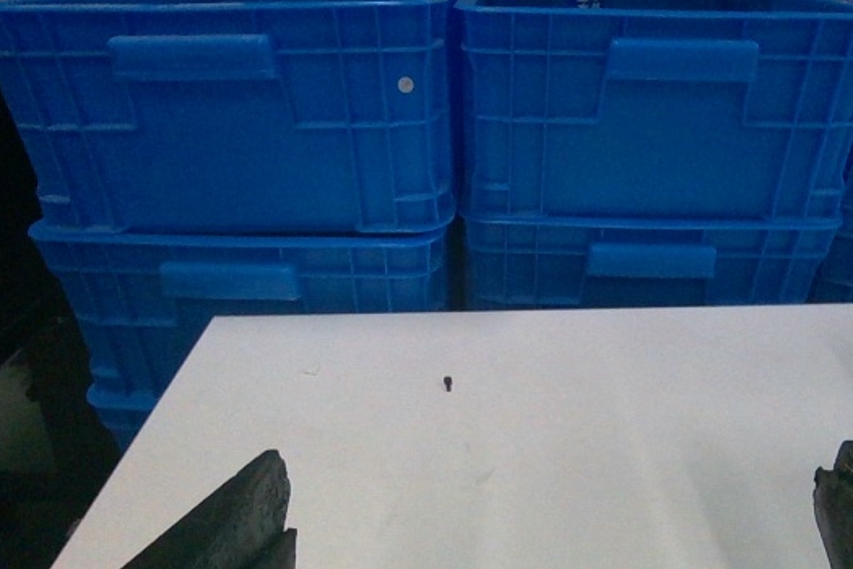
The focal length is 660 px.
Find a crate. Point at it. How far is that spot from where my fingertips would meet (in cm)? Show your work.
Where the fingertips would meet: pixel (563, 462), depth ≈ 10.0 cm
Crate: pixel (213, 103), depth ≈ 43.7 cm
Forward = object depth − fingertip depth = 43.7 − 10.0 = 33.7 cm
Right of the fingertips ≈ -20.4 cm
Down from the fingertips ≈ -16.3 cm
Total distance = √(forward² + right² + down²) = √(33.7² + (-20.4)² + (-16.3)²) = 42.6 cm
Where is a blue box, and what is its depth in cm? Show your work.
Pixel: (551, 262)
Edges: (468, 263), (816, 266)
Span in the image = √((816 − 468)² + (266 − 263)²) = 348 px
True span ≈ 29.0 cm
Depth = focal length × true span / span in the image = 660 × 29.0 / 348 = 55.0 cm
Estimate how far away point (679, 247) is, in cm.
52.6
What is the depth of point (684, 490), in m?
0.35
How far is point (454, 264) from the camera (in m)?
0.58
